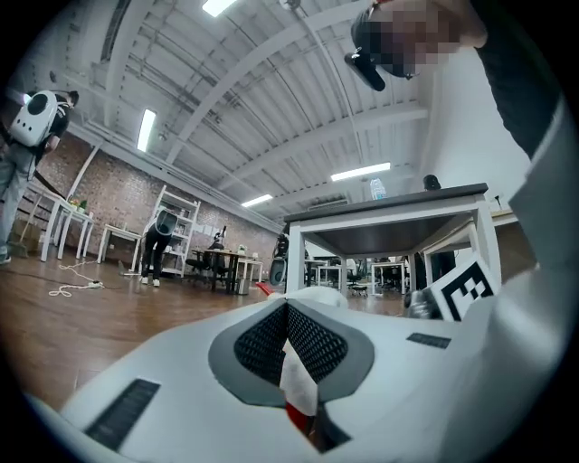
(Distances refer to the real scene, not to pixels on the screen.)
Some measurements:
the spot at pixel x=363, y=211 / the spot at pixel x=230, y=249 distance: 4.6 metres
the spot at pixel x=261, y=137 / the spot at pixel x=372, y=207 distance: 2.8 metres
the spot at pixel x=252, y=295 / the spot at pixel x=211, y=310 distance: 1.3 metres
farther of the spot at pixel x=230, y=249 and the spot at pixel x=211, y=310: the spot at pixel x=230, y=249
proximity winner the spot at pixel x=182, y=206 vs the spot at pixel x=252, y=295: the spot at pixel x=252, y=295
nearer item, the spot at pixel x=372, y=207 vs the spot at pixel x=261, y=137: the spot at pixel x=372, y=207
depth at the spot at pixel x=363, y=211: 0.4 metres
